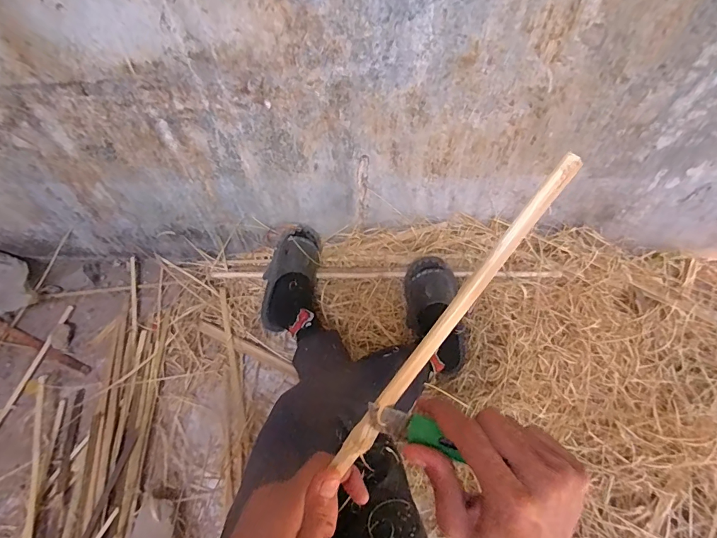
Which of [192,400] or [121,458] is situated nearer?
[121,458]

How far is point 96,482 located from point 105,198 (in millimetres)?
659

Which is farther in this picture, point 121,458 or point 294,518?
point 121,458

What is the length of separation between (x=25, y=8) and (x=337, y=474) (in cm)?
86.5

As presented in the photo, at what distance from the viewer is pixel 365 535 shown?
0.562 m

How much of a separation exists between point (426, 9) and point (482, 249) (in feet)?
1.824

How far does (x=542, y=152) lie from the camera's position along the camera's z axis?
0.868 meters

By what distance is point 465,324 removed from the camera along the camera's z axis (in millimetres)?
1002

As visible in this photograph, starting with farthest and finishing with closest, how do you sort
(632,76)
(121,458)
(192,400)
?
1. (192,400)
2. (121,458)
3. (632,76)

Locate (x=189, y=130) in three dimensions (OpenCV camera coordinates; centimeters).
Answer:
(-35.5, -29.2, 84.9)

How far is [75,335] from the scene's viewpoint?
109.4cm

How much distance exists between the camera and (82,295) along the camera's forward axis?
46.06 inches

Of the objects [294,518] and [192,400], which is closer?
[294,518]

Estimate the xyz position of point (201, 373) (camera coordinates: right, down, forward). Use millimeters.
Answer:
(-399, 266, 1025)

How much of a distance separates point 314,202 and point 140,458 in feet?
2.336

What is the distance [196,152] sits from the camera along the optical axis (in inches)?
35.42

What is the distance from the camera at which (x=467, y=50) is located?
27.45 inches

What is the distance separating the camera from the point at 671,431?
81.6cm

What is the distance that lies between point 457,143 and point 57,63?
779mm

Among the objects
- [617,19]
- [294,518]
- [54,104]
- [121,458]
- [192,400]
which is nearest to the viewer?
[294,518]

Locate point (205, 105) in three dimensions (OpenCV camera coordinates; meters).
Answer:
(-0.304, -0.324, 0.801)

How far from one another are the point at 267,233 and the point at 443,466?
91.7 cm

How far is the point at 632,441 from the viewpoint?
31.99 inches
